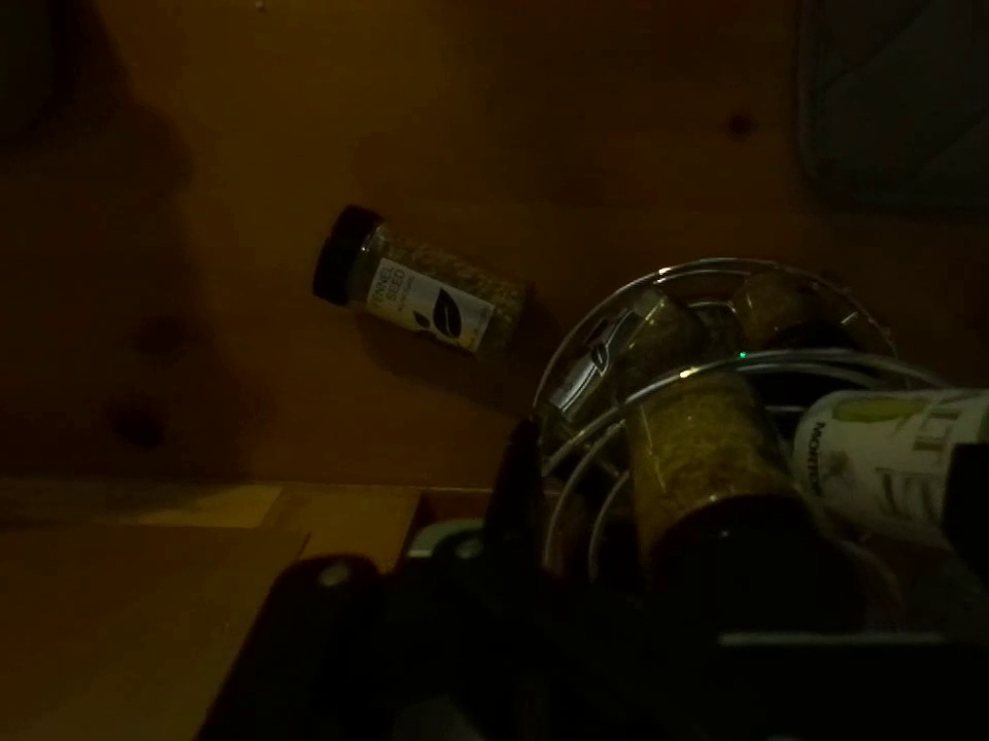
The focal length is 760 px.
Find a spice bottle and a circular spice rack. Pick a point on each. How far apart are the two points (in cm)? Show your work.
Spice bottle: pixel (388, 276), depth ≈ 32.4 cm
Circular spice rack: pixel (700, 281), depth ≈ 36.9 cm
Difference in the image plane ≈ 13.9 cm
Depth difference = 36.9 - 32.4 = 4.5 cm
Straight-line distance = √(difference in the image plane² + depth difference²) = √(13.9² + 4.5²) = 14.6 cm
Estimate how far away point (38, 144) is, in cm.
34.3
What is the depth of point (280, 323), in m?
0.38
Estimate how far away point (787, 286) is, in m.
0.32
